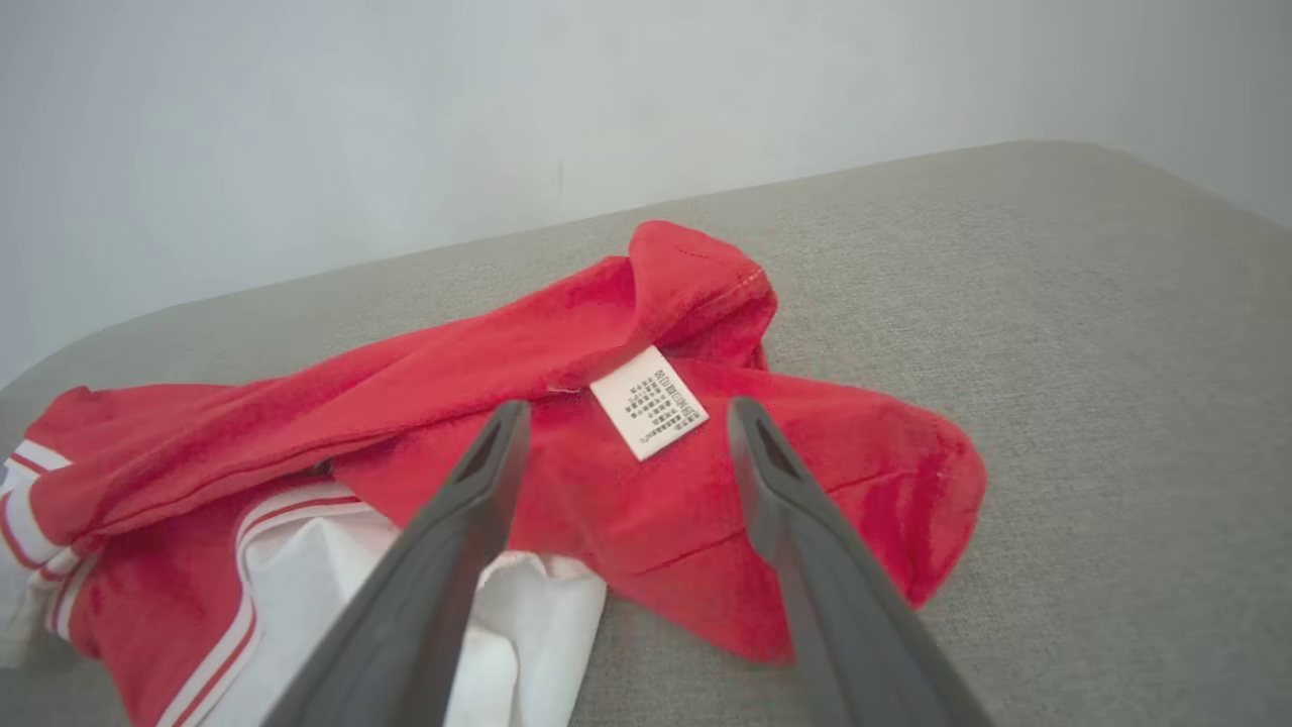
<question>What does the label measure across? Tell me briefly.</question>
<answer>Best guess: 1.1 inches.</answer>
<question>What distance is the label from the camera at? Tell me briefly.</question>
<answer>6.5 inches from the camera.</answer>
